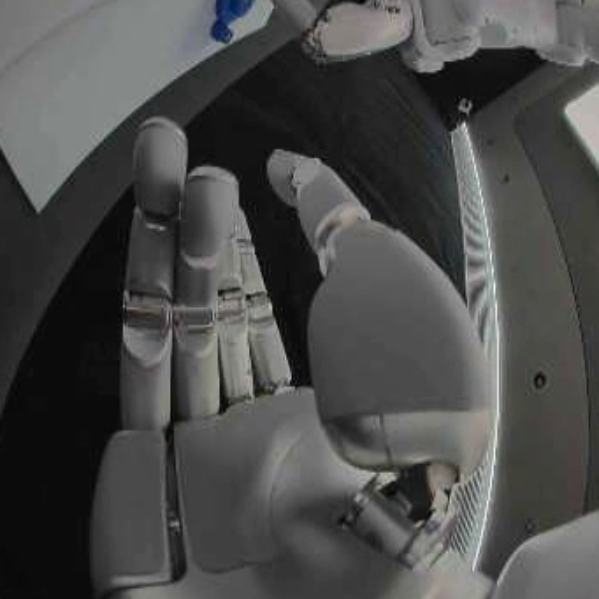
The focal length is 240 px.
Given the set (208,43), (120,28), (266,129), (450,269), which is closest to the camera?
(120,28)

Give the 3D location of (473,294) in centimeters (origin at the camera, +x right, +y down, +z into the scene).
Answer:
(136.1, 1.3, 158.1)

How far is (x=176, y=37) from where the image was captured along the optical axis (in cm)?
14.1

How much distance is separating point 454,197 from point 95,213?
229.7 centimetres

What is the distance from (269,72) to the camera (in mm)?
899

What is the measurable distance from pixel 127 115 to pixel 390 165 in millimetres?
1409

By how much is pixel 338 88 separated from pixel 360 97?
19.6 centimetres

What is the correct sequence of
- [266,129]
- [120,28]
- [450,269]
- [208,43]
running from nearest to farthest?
[120,28] → [208,43] → [266,129] → [450,269]

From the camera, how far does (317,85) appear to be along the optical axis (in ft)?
3.41

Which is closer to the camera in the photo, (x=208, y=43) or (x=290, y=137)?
(x=208, y=43)

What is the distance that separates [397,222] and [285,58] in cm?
93.3

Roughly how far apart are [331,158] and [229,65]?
779 mm

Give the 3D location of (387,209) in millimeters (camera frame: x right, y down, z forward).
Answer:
(471, -372, 1171)

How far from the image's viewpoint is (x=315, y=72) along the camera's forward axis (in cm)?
104.6

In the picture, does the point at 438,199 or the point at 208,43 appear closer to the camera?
the point at 208,43

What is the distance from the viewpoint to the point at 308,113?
98.1cm

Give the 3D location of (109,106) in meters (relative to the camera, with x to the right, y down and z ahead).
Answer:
(-0.157, -0.119, 0.128)

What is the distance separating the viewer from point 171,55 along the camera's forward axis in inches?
6.03

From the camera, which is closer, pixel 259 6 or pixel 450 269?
pixel 259 6

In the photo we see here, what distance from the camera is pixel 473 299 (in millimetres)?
1576

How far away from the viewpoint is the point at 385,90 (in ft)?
4.64

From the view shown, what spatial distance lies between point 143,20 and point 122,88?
2.05 inches

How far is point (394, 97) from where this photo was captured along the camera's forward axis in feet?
4.82
